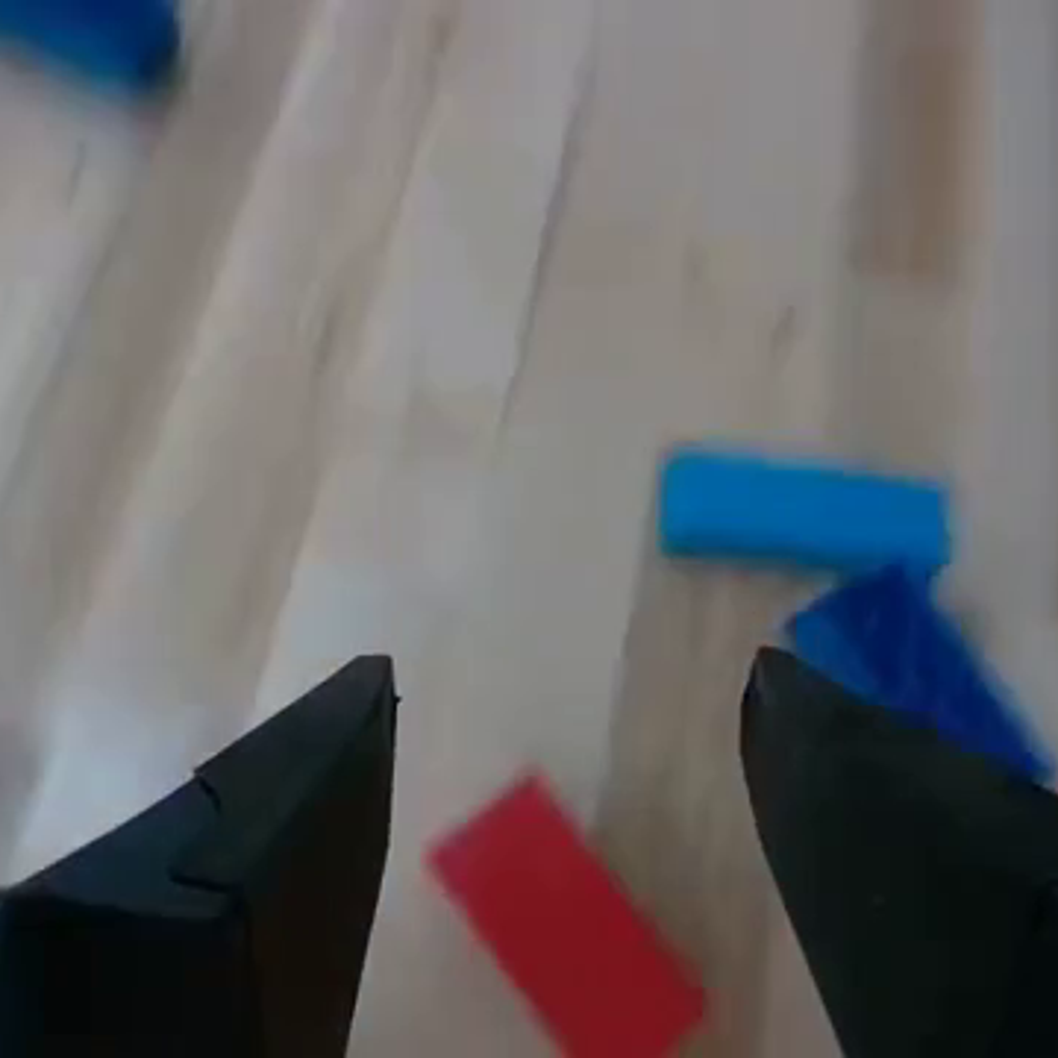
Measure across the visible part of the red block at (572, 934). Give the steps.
True size ≈ 2.9 cm
Opposite edges: (512, 980), (627, 893)
Size in pixels = √((627 − 512)² + (980 − 893)²) = 144 px
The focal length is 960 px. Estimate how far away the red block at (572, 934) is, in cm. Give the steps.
Depth = focal length × true size ÷ size in pixels = 960 × 2.9 ÷ 144 = 19.3 cm
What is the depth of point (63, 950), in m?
0.04
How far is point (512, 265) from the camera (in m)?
0.28
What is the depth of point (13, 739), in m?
0.22
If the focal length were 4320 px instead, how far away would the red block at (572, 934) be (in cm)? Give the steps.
Depth = focal length × true size ÷ size in pixels = 4320 × 2.9 ÷ 144 = 87.0 cm
